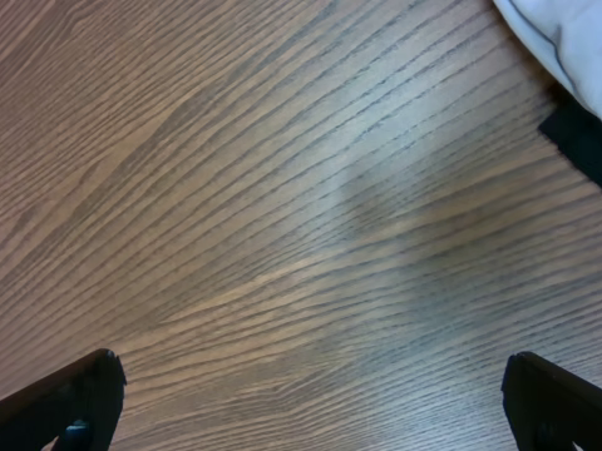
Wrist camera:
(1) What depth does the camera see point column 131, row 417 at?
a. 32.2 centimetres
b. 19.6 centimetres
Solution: a. 32.2 centimetres
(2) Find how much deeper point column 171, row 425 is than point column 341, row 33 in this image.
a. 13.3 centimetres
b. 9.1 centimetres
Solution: b. 9.1 centimetres
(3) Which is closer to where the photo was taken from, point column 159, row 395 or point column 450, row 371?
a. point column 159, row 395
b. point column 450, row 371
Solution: b. point column 450, row 371
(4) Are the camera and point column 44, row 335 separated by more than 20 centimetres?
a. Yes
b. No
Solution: a. Yes
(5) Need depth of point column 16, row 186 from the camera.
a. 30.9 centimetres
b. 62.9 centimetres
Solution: a. 30.9 centimetres
